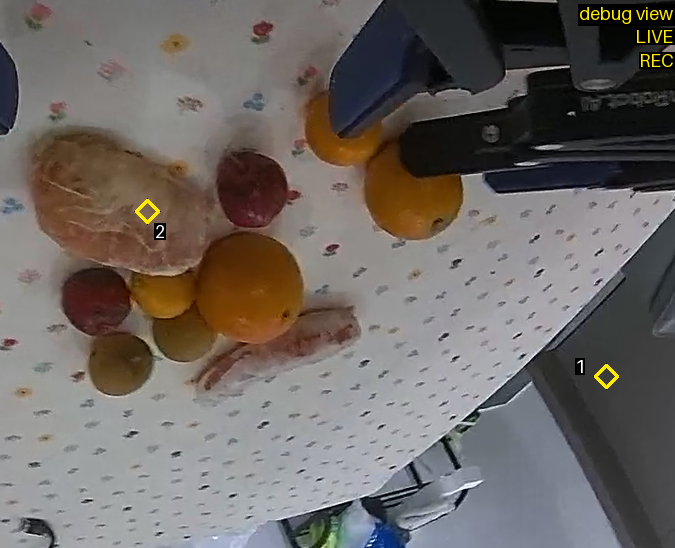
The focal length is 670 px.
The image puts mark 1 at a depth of 273.6 cm.
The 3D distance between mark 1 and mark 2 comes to 285.6 cm.
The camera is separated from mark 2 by 20.6 cm.
